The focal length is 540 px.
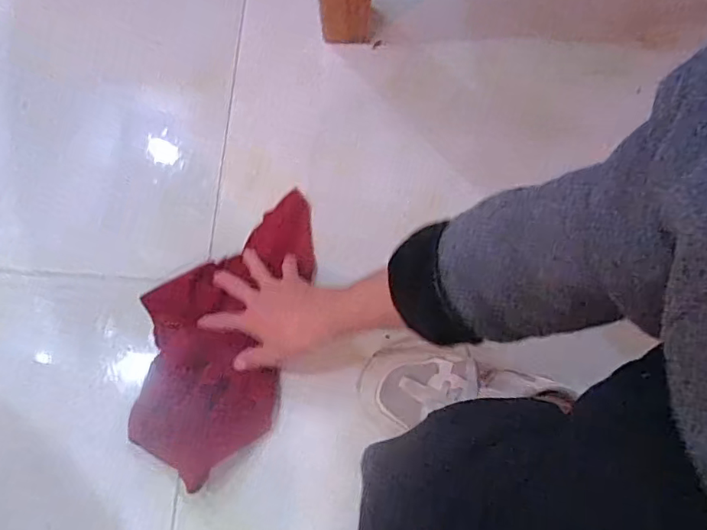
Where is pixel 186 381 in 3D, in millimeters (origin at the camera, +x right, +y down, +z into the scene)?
(-176, 123, 575)

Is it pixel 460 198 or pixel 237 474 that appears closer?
pixel 237 474

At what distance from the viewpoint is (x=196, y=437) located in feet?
1.86

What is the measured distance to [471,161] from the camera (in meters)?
0.68

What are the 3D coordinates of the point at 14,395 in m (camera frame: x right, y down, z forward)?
(-0.374, 0.144, 0.599)

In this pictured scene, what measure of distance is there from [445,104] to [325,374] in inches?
14.58

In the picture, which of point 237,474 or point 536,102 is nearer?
point 237,474

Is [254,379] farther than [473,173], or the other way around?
[473,173]

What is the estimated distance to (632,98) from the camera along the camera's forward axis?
68.2cm

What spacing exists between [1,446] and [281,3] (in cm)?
62.8

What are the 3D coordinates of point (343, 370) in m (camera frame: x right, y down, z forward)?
(-0.011, 0.116, 0.597)

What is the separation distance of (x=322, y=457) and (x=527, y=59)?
542mm

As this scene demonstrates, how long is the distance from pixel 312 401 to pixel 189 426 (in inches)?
5.14

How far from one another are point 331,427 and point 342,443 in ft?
0.07

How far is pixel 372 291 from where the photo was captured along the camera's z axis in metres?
0.58

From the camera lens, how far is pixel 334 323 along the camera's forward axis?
594 mm

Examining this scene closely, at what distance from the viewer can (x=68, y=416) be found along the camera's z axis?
23.32 inches

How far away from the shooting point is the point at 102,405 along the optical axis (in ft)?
1.96

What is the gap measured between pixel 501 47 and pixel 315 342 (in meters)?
0.44

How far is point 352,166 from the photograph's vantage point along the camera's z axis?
692 millimetres

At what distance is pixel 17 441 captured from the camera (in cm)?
58.5
